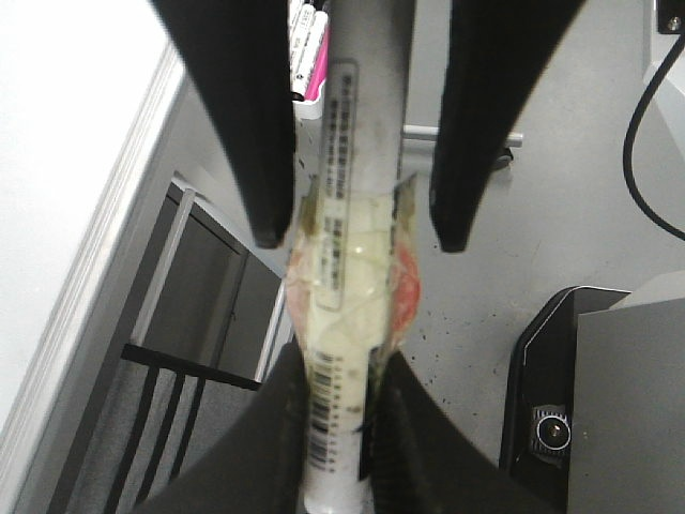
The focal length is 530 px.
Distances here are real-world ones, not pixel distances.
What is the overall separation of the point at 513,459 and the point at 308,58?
0.710 meters

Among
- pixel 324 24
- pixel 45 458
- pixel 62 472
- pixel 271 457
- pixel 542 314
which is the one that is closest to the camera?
pixel 271 457

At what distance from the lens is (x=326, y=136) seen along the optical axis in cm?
8.7

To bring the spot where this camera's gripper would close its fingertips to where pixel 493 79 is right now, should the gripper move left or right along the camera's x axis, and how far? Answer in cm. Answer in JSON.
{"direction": "right", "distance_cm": 2.3}

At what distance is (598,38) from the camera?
4.069 feet

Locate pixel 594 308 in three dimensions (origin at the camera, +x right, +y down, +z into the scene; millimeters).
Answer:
(431, 126, 912)

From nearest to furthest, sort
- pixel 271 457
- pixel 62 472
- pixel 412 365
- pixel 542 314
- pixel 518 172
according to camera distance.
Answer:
pixel 271 457, pixel 62 472, pixel 542 314, pixel 412 365, pixel 518 172

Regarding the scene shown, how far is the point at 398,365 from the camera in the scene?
0.102 meters

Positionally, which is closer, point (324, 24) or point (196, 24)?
point (196, 24)

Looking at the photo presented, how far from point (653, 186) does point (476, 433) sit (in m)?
0.608

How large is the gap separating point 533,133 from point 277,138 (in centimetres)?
118.8

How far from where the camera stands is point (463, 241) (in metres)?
0.099

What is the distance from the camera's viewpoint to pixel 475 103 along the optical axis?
82mm

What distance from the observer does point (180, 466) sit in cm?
47.1

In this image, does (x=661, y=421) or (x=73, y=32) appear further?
(x=661, y=421)

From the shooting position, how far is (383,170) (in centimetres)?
8.7

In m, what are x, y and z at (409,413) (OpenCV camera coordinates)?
(0.011, 0.028, 0.085)

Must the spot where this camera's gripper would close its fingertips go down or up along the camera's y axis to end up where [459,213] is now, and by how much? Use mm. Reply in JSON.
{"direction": "up", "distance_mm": 37}

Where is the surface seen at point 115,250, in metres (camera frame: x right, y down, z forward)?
(-0.135, 0.009, 0.314)

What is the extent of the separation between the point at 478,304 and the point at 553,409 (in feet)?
0.943

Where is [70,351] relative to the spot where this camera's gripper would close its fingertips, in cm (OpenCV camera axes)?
(-14.9, 3.1, 17.6)

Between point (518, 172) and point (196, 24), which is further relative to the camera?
point (518, 172)

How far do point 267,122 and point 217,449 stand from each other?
5.0 cm

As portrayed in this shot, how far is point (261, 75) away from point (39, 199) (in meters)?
0.261

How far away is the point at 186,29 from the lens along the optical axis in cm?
7.6

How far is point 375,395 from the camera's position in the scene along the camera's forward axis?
0.097m

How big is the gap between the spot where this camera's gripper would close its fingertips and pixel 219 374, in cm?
43.6
